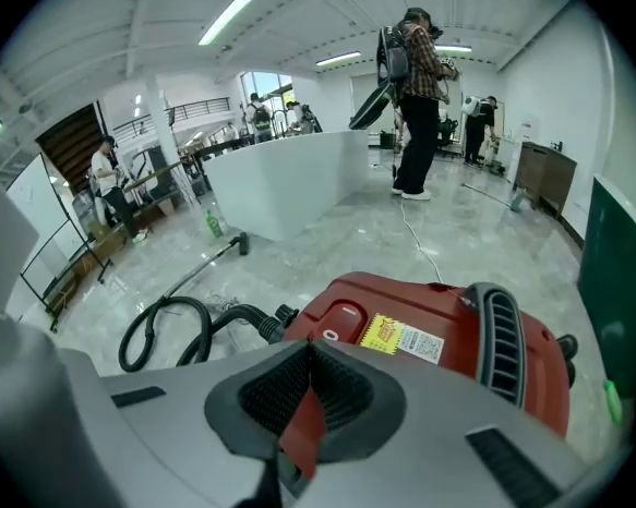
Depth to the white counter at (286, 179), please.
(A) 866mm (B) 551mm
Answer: A
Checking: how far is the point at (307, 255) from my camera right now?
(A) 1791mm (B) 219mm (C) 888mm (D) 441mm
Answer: C
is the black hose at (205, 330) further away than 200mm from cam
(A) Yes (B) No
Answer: A
